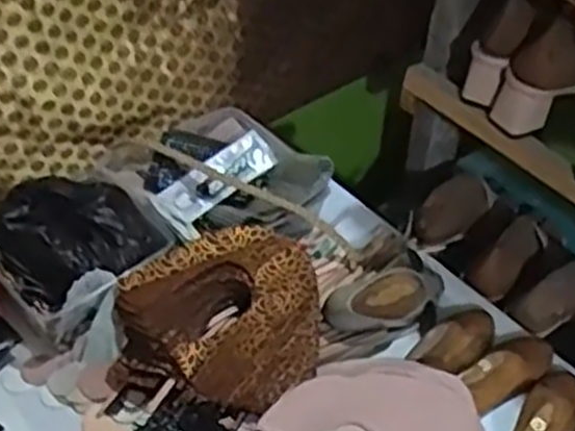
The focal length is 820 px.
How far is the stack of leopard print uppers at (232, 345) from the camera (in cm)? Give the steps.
Edges: (117, 319), (320, 319)
Real size ~ 19.3 cm
Size in pixels = 320 - 117 = 203 px
Depth = focal length * real size / size in pixels = 820 * 19.3 / 203 = 78.0 cm
